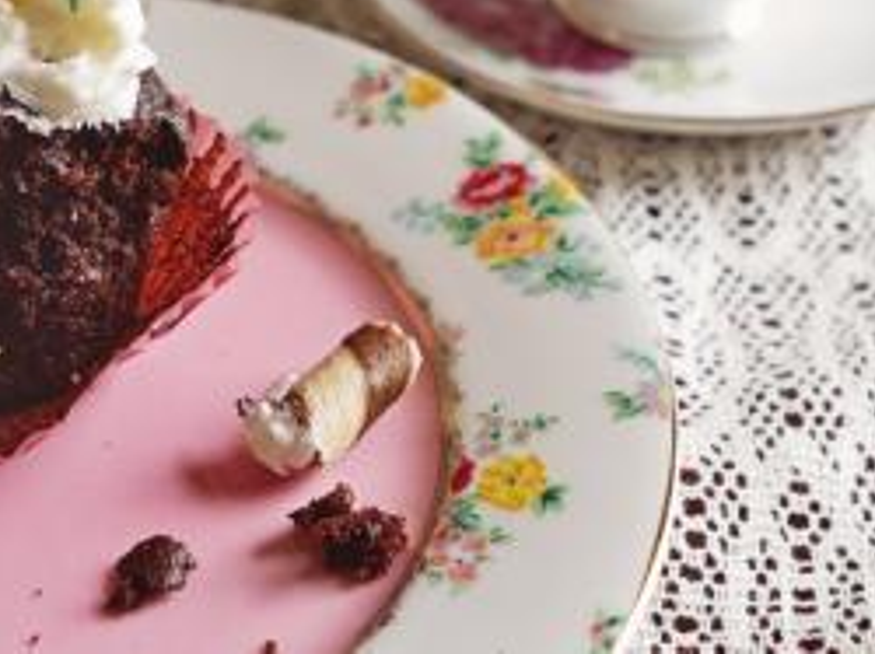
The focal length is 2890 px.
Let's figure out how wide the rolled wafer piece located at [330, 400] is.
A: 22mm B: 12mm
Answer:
B
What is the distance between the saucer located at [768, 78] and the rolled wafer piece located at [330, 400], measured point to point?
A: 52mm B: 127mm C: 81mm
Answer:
B
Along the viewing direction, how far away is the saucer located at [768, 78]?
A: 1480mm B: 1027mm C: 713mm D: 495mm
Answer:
D
